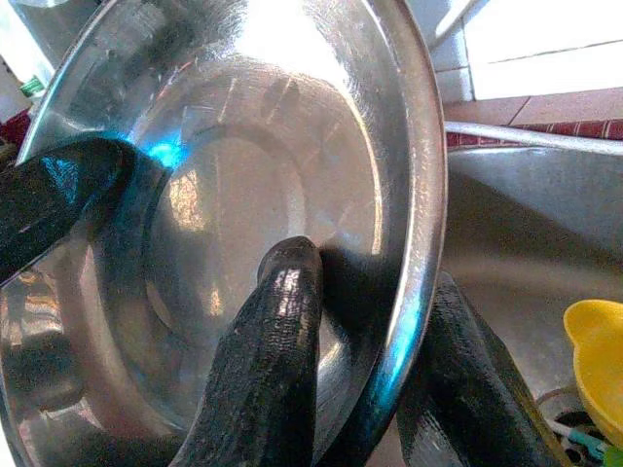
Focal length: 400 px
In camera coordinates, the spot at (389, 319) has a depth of 6.1 cm.
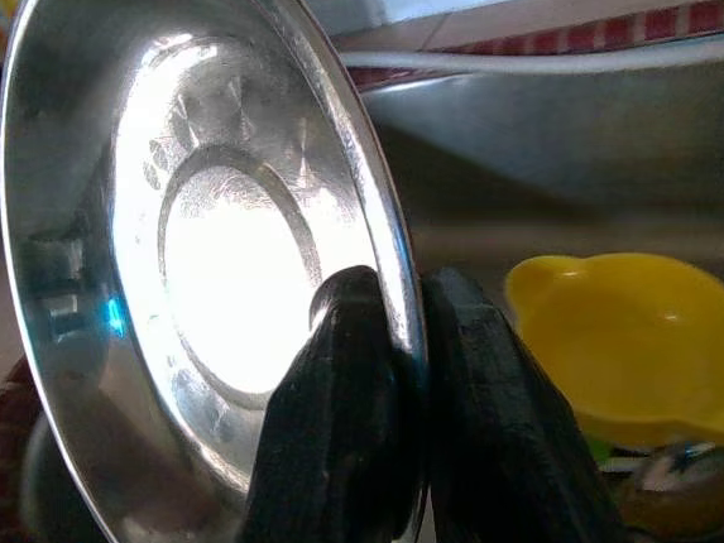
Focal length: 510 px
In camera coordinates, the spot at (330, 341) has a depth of 6.9 cm.
